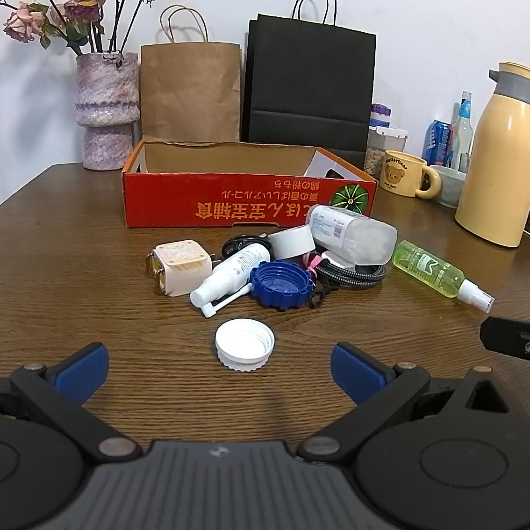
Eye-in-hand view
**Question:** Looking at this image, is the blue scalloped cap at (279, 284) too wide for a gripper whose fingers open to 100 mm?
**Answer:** No.

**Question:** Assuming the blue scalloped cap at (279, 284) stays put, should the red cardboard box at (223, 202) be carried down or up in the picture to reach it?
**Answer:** down

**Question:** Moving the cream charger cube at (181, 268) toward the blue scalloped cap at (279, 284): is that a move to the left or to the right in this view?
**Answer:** right

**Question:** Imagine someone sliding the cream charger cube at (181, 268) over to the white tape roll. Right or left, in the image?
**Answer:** right

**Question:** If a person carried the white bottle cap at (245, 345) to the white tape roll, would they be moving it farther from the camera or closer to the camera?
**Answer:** farther

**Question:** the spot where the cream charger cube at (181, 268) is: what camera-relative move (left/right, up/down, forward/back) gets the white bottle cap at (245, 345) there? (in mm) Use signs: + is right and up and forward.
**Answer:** [-49, +50, +61]

